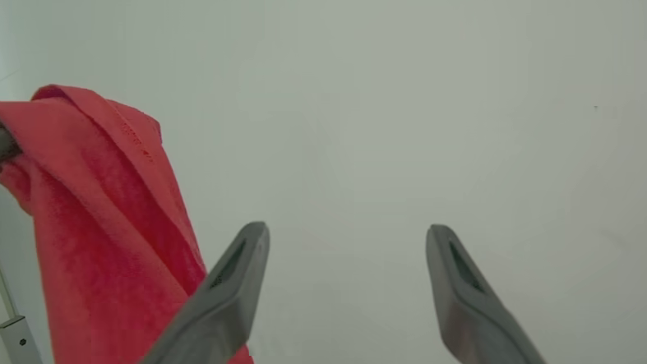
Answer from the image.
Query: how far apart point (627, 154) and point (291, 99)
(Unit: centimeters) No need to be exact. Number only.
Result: 46
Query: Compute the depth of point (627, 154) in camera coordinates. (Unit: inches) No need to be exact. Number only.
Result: 18
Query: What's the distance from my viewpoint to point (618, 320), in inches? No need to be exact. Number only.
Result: 19
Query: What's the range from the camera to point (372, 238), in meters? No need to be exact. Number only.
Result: 0.61
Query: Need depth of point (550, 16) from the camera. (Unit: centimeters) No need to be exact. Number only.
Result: 46
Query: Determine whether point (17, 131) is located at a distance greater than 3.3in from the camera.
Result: Yes.
